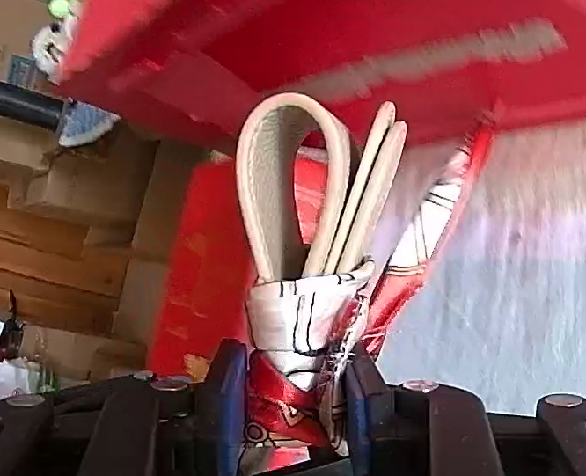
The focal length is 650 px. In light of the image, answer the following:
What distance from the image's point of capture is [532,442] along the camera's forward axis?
8.8 centimetres

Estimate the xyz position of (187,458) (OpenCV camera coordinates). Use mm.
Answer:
(-16, 35, 98)

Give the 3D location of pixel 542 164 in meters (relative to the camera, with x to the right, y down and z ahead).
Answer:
(0.097, -0.028, 0.241)

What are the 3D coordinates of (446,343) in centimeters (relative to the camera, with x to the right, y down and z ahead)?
(6.3, 4.4, 26.3)

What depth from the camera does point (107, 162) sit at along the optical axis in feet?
4.462

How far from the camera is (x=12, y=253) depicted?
2.570 metres

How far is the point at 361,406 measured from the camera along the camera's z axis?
0.106 meters

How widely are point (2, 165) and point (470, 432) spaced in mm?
1380

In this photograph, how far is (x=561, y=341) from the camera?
0.715ft

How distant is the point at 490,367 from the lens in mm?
242

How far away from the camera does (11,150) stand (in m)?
1.228

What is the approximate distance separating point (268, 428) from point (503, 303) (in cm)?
13.9

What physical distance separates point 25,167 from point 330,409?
1.304 meters

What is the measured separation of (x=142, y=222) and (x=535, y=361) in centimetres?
126.1

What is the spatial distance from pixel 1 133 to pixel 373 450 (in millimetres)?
1267

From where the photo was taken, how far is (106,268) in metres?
2.701

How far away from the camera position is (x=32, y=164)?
50.12 inches

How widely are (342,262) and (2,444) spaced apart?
89mm
